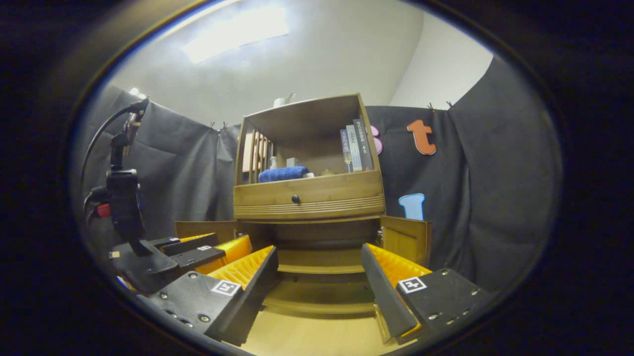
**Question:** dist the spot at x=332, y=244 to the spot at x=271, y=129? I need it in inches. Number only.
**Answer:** 32.0

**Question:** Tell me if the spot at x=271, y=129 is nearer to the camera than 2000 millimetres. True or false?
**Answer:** True.

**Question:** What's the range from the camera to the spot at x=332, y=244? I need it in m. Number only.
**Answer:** 0.746

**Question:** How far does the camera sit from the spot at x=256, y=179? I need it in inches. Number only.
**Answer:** 32.5

